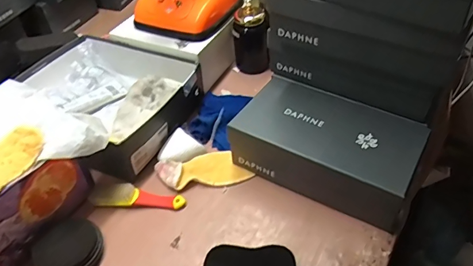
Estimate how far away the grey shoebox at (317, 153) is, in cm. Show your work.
Opposite edges: (230, 121), (412, 182)
True span ≈ 33.1 cm
Span in the image = √((412 − 230)² + (182 − 121)²) = 192 px
Focal length ≈ 410 px
Depth = focal length × true span / span in the image = 410 × 33.1 / 192 = 70.7 cm
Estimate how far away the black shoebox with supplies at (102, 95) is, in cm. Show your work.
Opposite edges: (38, 61), (135, 179)
True span ≈ 29.9 cm
Span in the image = √((135 − 38)² + (179 − 61)²) = 153 px
Depth = focal length × true span / span in the image = 410 × 29.9 / 153 = 80.1 cm
